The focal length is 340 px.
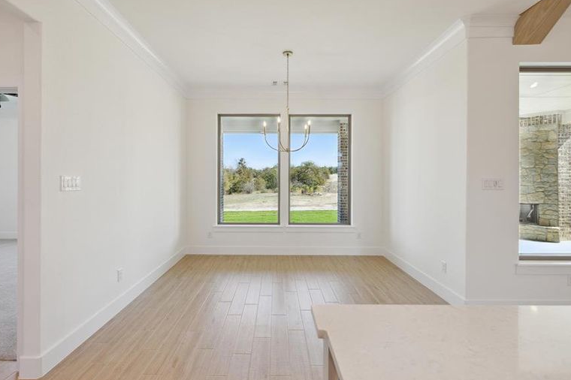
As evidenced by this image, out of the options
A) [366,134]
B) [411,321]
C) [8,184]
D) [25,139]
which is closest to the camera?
[411,321]

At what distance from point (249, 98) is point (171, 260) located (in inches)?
116

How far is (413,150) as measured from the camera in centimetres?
465

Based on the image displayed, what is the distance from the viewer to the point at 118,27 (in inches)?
126

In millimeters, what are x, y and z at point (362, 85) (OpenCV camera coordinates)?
(1286, -1759, 5602)

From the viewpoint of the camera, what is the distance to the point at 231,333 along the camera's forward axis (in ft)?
9.63

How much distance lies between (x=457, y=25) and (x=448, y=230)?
84.2 inches

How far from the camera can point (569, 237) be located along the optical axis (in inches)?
141

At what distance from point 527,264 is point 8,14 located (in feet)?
16.2

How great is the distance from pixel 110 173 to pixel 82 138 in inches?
21.6

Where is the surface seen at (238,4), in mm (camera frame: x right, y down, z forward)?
(-417, -1647, 2913)

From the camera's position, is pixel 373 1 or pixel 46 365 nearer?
pixel 46 365

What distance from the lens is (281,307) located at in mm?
3539

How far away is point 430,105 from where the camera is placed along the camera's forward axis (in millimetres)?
4125

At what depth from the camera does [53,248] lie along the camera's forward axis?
2378mm

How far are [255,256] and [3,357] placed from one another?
144 inches

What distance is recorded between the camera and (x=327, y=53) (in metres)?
4.12

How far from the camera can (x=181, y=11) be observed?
3039mm

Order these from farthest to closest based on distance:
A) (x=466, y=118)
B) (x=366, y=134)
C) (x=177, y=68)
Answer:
1. (x=366, y=134)
2. (x=177, y=68)
3. (x=466, y=118)

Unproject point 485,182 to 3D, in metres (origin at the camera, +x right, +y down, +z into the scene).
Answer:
(1.98, -0.08, 3.37)

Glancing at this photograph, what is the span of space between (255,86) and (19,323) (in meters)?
4.43

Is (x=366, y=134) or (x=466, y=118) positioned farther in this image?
(x=366, y=134)

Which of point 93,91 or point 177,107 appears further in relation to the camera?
point 177,107
